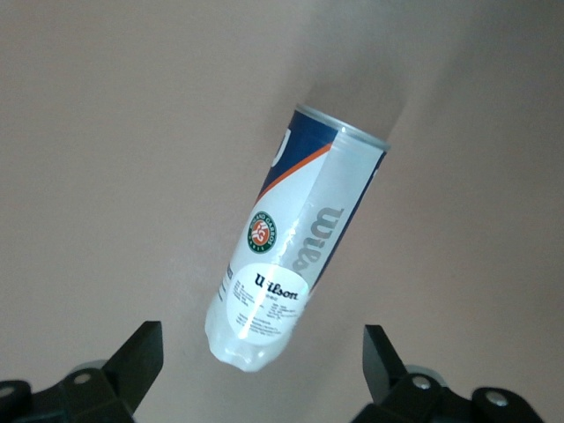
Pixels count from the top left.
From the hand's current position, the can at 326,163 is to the right.
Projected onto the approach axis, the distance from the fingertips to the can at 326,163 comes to 63 millimetres.
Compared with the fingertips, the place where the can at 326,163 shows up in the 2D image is higher.
